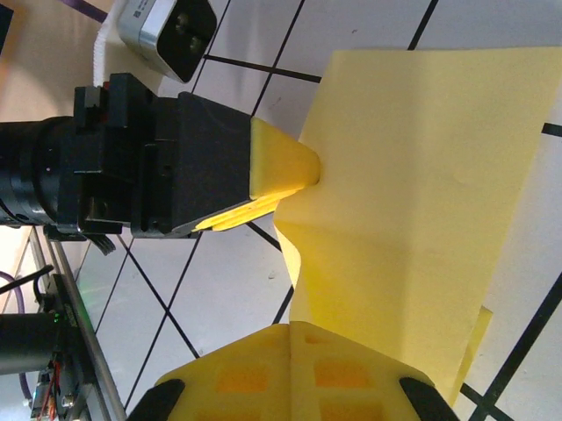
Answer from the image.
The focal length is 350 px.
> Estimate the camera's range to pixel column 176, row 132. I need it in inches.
5.7
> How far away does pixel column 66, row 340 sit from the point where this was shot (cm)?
37.6
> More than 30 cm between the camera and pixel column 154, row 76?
no
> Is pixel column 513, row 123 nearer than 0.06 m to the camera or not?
no
